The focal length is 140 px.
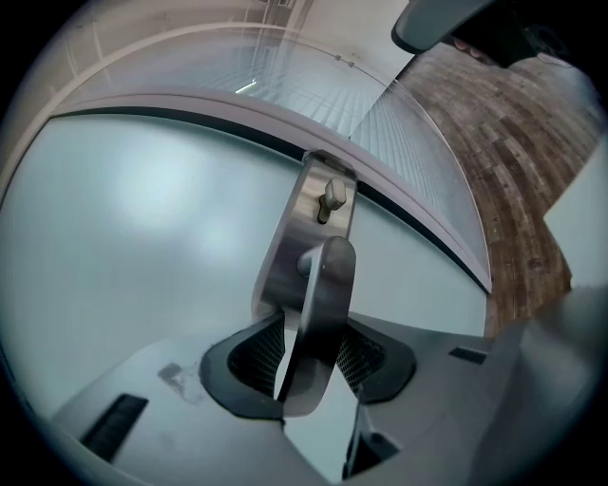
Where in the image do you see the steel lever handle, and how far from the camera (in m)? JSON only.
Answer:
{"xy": [321, 305], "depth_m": 0.079}

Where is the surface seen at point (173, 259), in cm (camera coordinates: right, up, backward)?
(-12.2, -1.6, -10.4)

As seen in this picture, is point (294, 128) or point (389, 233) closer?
point (294, 128)

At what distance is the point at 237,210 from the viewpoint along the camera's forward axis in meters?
0.135

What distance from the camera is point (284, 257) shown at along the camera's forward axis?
0.114m

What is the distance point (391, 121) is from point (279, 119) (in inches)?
16.16

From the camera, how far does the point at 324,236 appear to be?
0.119 m

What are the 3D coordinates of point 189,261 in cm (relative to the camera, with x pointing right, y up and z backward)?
(-10.6, -1.8, -10.9)

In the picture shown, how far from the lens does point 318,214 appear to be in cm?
12.2

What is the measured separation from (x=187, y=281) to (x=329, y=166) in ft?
0.605

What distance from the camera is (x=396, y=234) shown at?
20.2 centimetres

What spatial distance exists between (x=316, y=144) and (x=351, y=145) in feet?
0.186

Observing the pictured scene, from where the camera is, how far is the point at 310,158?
15.0 cm

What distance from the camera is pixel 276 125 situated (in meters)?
0.140

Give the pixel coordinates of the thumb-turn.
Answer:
(329, 197)

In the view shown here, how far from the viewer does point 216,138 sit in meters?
0.141

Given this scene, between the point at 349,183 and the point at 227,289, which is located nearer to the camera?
the point at 227,289

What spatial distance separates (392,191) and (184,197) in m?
0.258

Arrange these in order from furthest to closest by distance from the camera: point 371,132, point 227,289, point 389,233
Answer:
point 371,132 → point 389,233 → point 227,289
